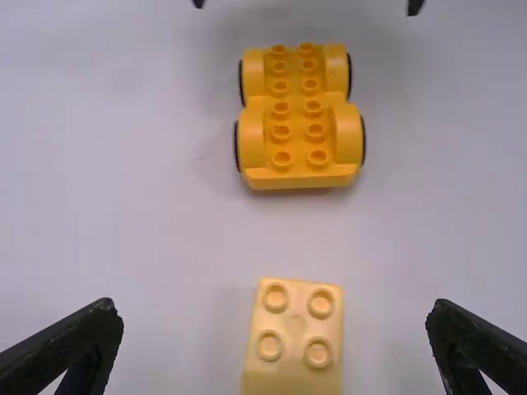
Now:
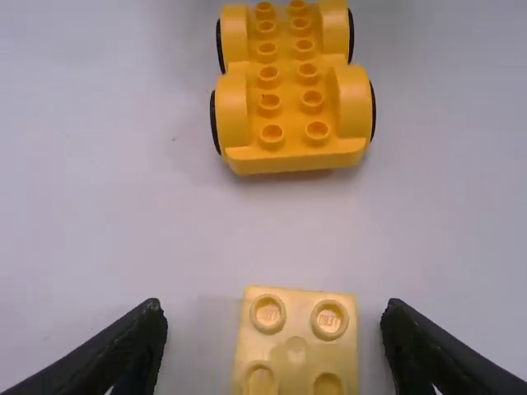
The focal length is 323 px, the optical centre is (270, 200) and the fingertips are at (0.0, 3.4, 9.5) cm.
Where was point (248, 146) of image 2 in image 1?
[263, 168]
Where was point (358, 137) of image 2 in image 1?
[351, 163]
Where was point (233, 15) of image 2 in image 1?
[253, 57]
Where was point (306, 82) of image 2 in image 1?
[311, 116]
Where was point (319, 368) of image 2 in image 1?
[313, 338]
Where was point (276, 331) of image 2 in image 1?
[281, 311]
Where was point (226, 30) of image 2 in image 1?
[247, 69]
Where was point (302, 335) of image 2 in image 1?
[301, 314]
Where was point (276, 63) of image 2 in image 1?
[287, 99]
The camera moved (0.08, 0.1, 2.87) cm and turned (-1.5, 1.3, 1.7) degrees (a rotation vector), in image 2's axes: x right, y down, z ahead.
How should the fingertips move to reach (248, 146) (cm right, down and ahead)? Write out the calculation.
Same point in image 1: (263, 168)
Lens distortion: small, but the parallax is too slight for a reliable depth
Depth ≈ 11.5 cm
Right of the camera = (x - centre x) * depth / focal length = (248 - 270) * 11.5 / 323 = -0.8 cm
Down from the camera = (y - centre y) * depth / focal length = (146 - 200) * 11.5 / 323 = -1.9 cm
Offset = (right, down, depth) - fingertips = (-0.8, -1.9, 11.5) - (0.0, 3.4, 9.5) = (-0.8, -5.3, 2.0) cm
Would closing now pinch that exact spot? no
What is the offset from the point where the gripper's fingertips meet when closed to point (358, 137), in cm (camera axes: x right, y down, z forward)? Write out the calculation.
Same point in image 1: (351, 163)
Lens distortion: small
With the camera's turn undone = (351, 163) rotated by (1.5, -1.3, -1.7) degrees = (342, 152)
Shift in x = 342 - 358 = -16 px
Pixels from centre = 342 - 270 = 72 px
Depth = (focal length * move right - pixels from centre * move ahead) / shift = (323 * 0.08 - 72 * 2.87) / (-16) = (25.84 - 206.64) / (-16) = -180.8 / (-16) = 11.3 cm
Right of the camera = (x - centre x) * depth / focal length = (358 - 270) * 11.3 / 323 = 3.1 cm
Down from the camera = (y - centre y) * depth / focal length = (137 - 200) * 11.3 / 323 = -2.2 cm
Offset = (right, down, depth) - fingertips = (3.1, -2.2, 11.3) - (0.0, 3.4, 9.5) = (3.1, -5.6, 1.8) cm
Would closing now pinch that exact spot? no
